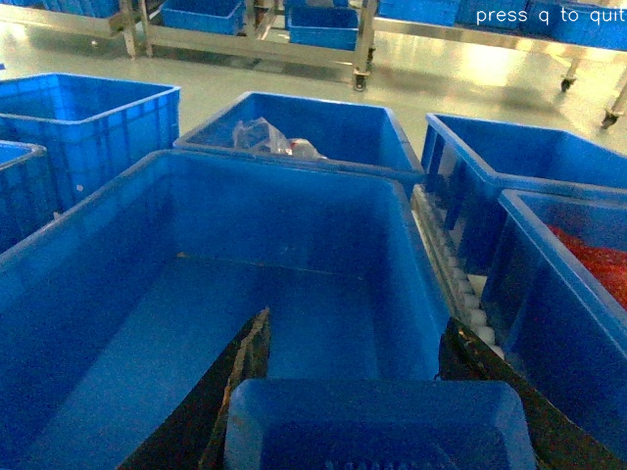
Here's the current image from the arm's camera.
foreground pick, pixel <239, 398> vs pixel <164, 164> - pixel <239, 398>
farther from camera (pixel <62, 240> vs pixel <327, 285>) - pixel <327, 285>
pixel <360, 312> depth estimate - 20.4in
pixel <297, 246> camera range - 22.4in
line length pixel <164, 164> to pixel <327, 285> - 10.7in
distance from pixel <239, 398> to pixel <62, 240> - 13.2in
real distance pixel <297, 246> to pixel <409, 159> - 8.6in
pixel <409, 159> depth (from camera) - 23.8in
